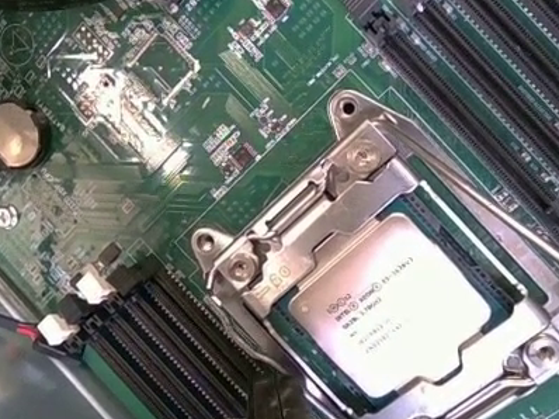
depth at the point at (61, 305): 16 centimetres
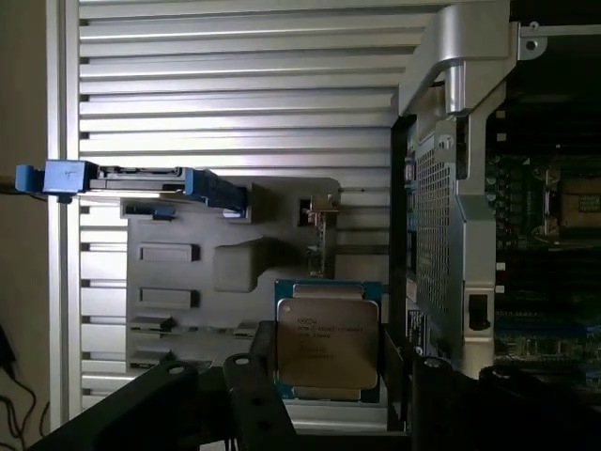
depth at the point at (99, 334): 40 centimetres
